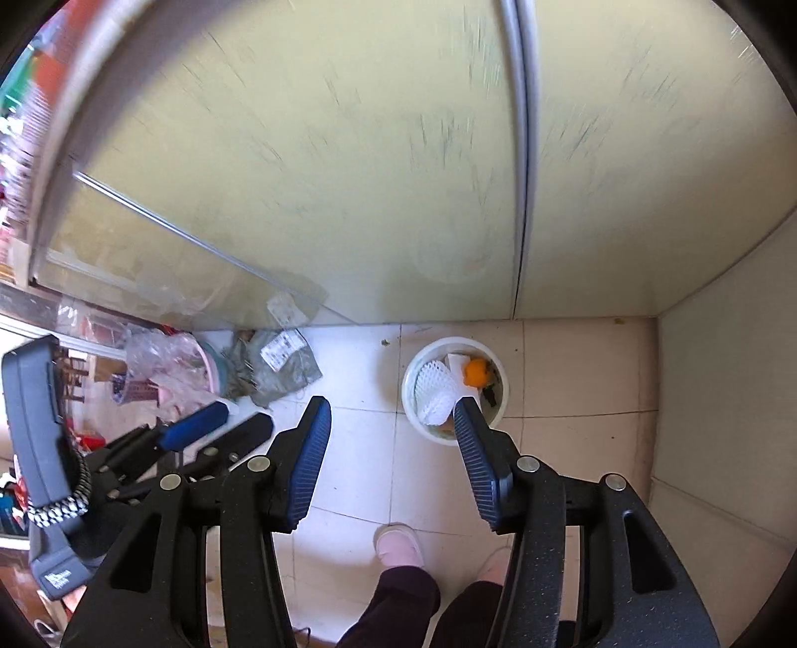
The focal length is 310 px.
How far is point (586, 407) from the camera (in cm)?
51.3
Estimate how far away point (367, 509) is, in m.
0.640
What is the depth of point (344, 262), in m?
0.276
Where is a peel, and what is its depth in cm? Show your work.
Location: (476, 373)
Edge pixels: (477, 357), (477, 389)
Apparent span = 389 − 357 = 32 px
Actual span ≈ 5.4 cm
Distance from the camera = focal length × actual span ÷ apparent span = 310 × 5.4 ÷ 32 = 52.3 cm
